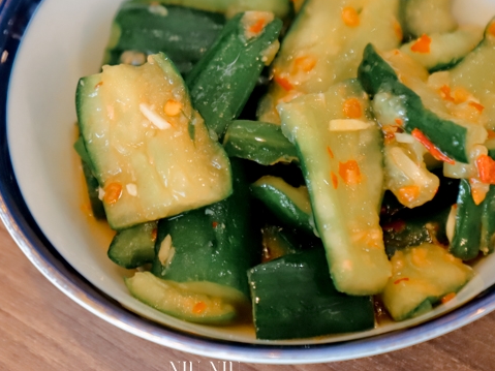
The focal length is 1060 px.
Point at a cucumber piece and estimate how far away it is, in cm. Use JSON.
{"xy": [342, 182], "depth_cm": 18.8}
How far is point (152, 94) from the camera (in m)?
0.199
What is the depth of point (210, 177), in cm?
19.2
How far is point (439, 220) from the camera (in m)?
0.200
